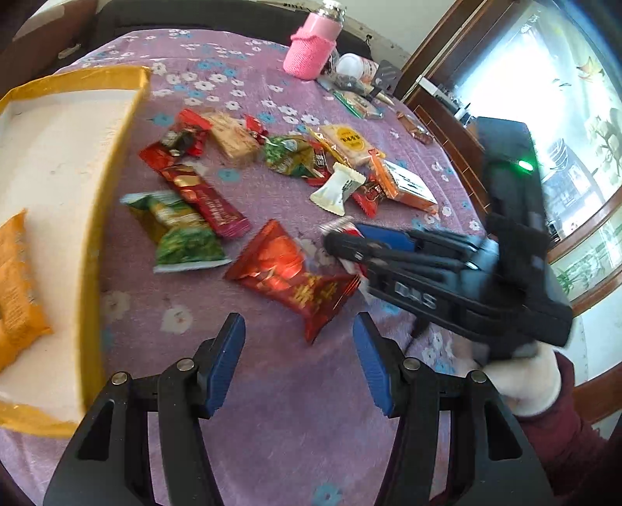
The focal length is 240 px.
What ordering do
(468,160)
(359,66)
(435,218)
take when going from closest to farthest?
(435,218), (359,66), (468,160)

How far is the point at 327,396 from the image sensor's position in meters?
0.132

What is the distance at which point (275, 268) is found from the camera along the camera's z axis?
142 mm

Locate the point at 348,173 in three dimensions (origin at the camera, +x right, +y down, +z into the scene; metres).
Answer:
(0.048, -0.080, 0.221)

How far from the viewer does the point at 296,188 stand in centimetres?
21.3

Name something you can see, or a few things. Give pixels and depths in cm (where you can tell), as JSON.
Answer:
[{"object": "orange packet", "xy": [15, 288]}, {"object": "green pea packet", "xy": [179, 233], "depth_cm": 11.6}, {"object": "shiny red packet", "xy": [295, 278], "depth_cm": 14.0}, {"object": "yellow-rimmed tray", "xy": [113, 164], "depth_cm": 10.5}, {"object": "pink knit-covered bottle", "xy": [311, 51], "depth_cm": 32.3}, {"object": "dark red bar", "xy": [205, 202], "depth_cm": 14.8}]

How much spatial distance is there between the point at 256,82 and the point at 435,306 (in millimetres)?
358

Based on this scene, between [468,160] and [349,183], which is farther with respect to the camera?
[468,160]

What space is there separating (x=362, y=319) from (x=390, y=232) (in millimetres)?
96

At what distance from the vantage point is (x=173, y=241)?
0.372 ft

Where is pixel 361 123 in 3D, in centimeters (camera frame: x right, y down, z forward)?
(10.6, -22.3, 35.5)

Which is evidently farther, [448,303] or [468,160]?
[468,160]

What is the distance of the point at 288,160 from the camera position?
201 mm

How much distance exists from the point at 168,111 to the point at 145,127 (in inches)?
1.53

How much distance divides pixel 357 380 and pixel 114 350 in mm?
154

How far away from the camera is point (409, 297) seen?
3.77 inches

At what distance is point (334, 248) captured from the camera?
6.45 inches

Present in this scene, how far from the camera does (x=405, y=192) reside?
24.9cm
